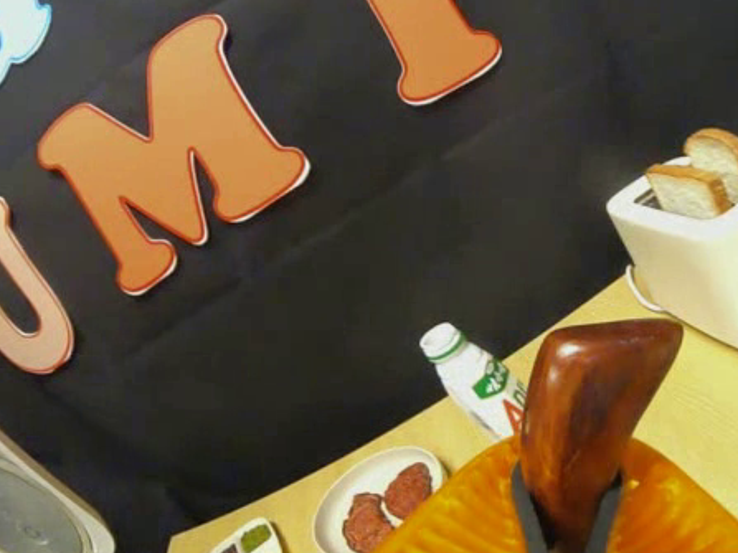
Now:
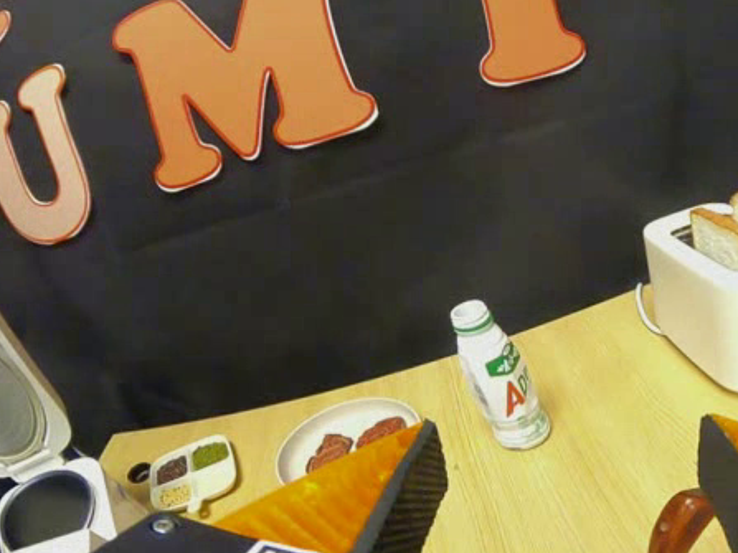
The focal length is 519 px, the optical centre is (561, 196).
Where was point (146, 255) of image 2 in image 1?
[138, 360]
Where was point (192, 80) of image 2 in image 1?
[122, 179]
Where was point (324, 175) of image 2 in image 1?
[281, 238]
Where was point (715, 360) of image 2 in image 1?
[721, 322]
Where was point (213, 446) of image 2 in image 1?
[257, 529]
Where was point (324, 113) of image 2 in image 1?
[257, 178]
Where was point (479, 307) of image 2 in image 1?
[447, 331]
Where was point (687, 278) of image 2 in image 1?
[663, 242]
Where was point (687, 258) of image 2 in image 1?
[655, 221]
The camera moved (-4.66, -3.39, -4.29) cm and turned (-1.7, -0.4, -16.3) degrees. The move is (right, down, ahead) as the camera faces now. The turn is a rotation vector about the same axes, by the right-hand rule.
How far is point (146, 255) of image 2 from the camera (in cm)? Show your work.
In image 1: (138, 360)
Lens distortion: too large to triangulate
Estimated depth ≈ 61.8 cm
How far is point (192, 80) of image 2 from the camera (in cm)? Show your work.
In image 1: (122, 179)
Lens distortion: too large to triangulate
Estimated depth ≈ 58.2 cm
